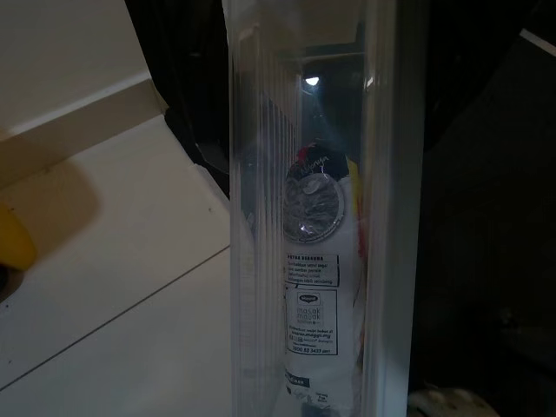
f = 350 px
Q1. How far are the white labelled bottle @ (317,287) and pixel (313,296) from each other?
A1. 0.3 centimetres

Q2. How far are pixel (60,363) and pixel (390,184) from each other?
A. 55.2 centimetres
B. 29.5 centimetres
A2. A

Q3. How far are pixel (387,235) and pixel (315,373) from each other?
A. 5.3 centimetres
B. 0.6 centimetres
C. 2.5 centimetres
D. 1.2 centimetres
A3. A

Q4. How far are pixel (189,153) and pixel (219,193) from each other?
A. 55.4 centimetres
B. 31.4 centimetres
C. 17.7 centimetres
D. 10.0 centimetres
A4. D

Q5. Depth comparison between pixel (219,193) and the white labelled bottle @ (317,287): which is farther?
A. pixel (219,193)
B. the white labelled bottle @ (317,287)
A5. A

Q6. Is the distance from the camera to pixel (390,184) greater than the distance to pixel (189,153)?
A. No
B. Yes
A6. A

Q7. what depth is pixel (60,363) at
A. 88.5 centimetres
B. 47.1 centimetres
C. 25.1 centimetres
D. 166.4 centimetres
A7. B

